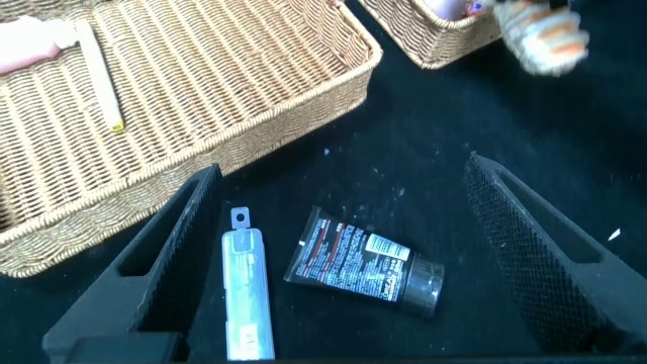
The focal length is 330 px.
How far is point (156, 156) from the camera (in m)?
0.327
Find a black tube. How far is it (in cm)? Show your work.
Location: (347, 259)
Edges: (299, 242), (436, 300)
Apparent span = sqrt((436 - 299)^2 + (300 - 242)^2) = 149 px
Actual span: about 12.7 cm
Distance = focal length * actual span / apparent span = 330 * 12.7 / 149 = 28.1 cm
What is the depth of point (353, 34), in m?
0.351
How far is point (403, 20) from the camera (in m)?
0.406
